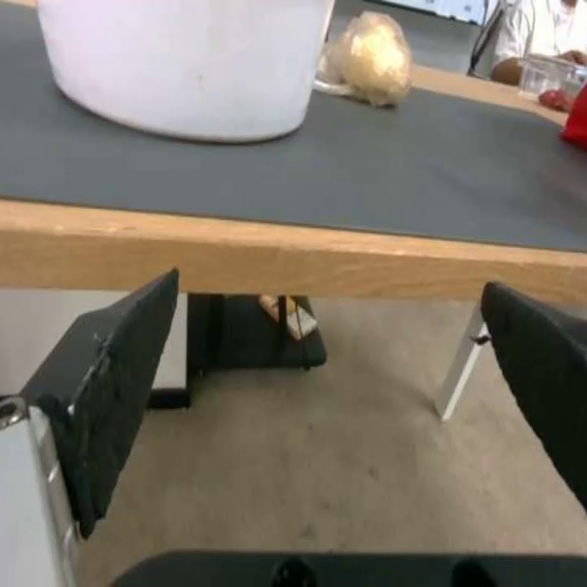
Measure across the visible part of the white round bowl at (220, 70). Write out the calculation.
Actual size ≈ 17.5 cm
Edges: (53, 70), (315, 70)
Apparent size = 315 - 53 = 262 px
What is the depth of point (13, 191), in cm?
18.5
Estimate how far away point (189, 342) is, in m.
1.167
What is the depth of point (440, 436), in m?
1.242
